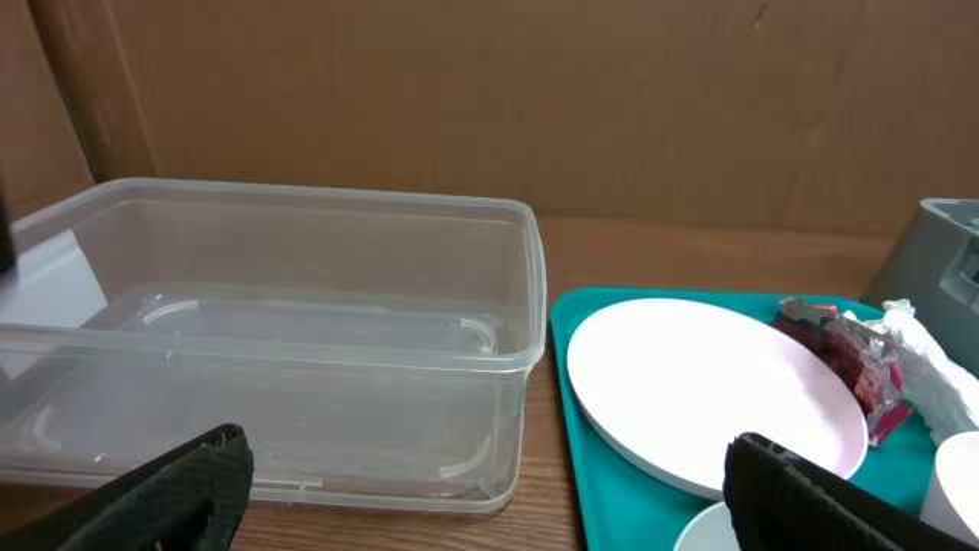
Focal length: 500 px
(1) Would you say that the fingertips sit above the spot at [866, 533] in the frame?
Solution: Yes.
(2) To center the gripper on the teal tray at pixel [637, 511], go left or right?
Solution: My answer: right.
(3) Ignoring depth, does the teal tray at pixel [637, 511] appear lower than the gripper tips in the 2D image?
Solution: Yes.
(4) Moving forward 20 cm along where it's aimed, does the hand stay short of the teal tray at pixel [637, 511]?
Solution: No.
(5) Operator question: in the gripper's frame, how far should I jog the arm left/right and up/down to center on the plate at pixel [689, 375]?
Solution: To center the plate at pixel [689, 375] on the tool axis, the gripper moves 14.3 cm to the right and 14.9 cm down.
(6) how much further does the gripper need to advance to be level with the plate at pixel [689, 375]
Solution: It's 22.0 cm.
